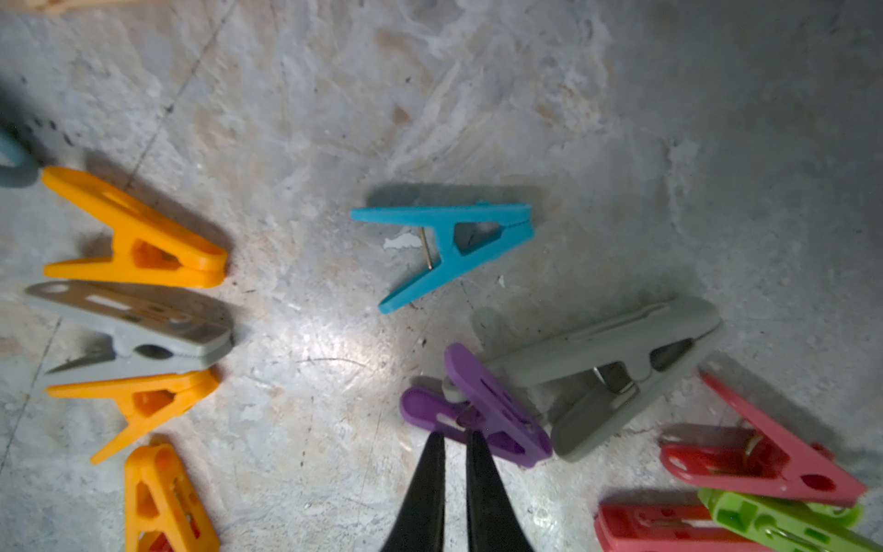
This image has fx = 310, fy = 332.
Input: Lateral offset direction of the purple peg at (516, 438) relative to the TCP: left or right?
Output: right
